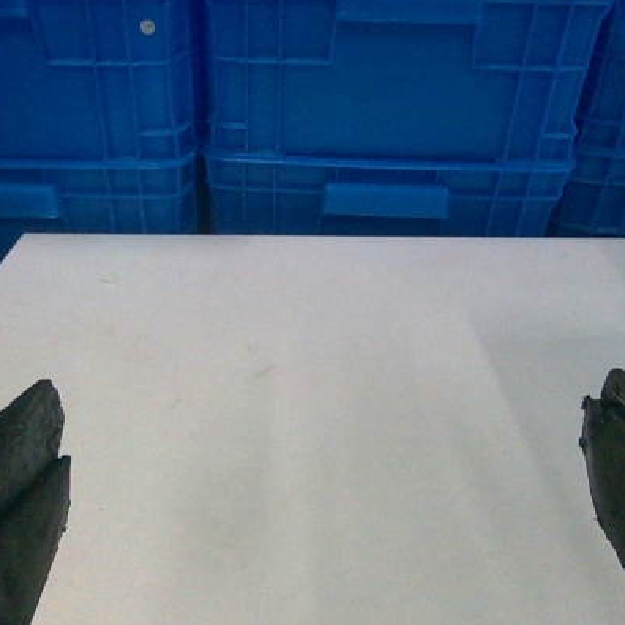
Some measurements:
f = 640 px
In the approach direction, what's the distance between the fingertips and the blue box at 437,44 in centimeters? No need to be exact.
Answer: 43 centimetres
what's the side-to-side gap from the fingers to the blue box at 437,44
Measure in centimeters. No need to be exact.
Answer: 12 centimetres to the right
